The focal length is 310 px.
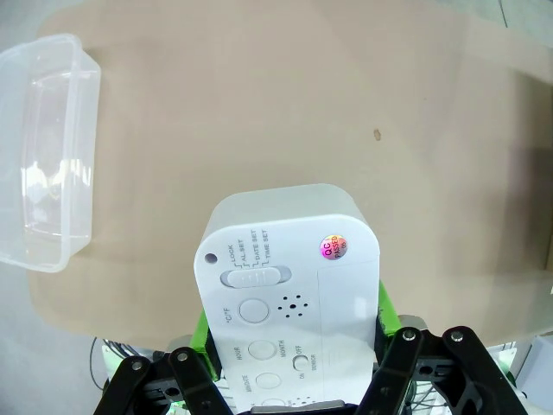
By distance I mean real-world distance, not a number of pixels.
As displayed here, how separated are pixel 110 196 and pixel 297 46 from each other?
1.172 ft

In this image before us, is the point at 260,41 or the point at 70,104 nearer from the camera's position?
the point at 70,104

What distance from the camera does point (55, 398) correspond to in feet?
4.553

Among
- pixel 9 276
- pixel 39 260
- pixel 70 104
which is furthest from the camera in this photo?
pixel 9 276

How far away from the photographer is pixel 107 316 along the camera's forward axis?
459mm

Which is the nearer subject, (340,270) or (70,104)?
(340,270)

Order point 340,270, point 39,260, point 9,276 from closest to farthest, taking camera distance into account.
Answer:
point 340,270 → point 39,260 → point 9,276

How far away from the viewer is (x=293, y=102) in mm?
414

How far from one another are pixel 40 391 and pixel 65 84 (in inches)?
82.65

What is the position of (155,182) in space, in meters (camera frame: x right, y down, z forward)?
(-0.177, -0.042, 0.430)

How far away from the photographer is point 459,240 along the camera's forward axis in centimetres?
43.5

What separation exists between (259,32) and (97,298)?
1.627 feet

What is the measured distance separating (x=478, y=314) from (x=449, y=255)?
140mm

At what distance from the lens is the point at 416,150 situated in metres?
0.419

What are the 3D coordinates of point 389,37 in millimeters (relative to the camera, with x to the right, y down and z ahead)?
(169, -261, 398)

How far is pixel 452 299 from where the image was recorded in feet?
1.468

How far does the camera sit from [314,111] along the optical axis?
1.362ft

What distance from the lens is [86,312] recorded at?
0.460m

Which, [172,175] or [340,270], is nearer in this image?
[340,270]

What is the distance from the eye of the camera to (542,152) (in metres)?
0.413

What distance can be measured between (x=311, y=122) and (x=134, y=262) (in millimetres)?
337

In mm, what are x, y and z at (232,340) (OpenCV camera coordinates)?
(-19, 55, 125)

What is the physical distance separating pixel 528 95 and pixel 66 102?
80.3cm
